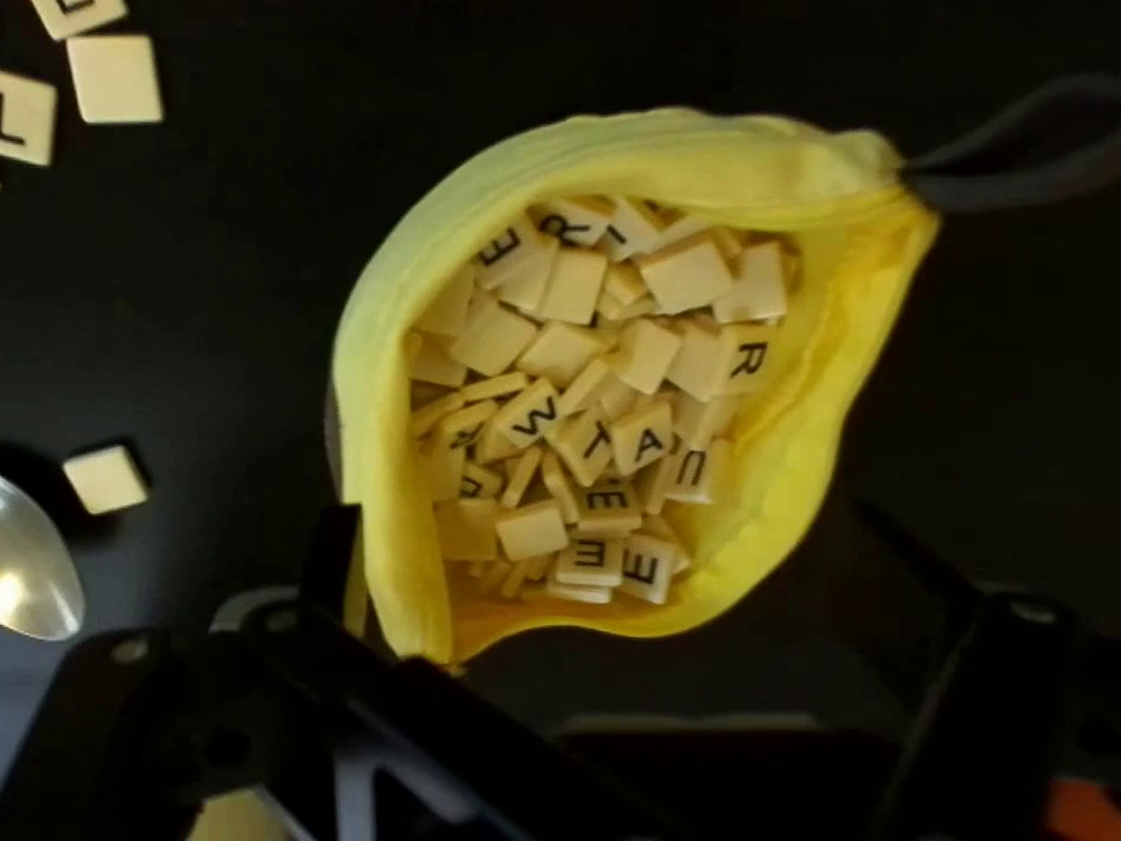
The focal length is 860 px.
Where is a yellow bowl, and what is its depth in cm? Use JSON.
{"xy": [374, 352], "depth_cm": 18.5}
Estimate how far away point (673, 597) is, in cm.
26.0
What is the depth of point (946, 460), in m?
0.282
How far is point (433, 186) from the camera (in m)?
0.221
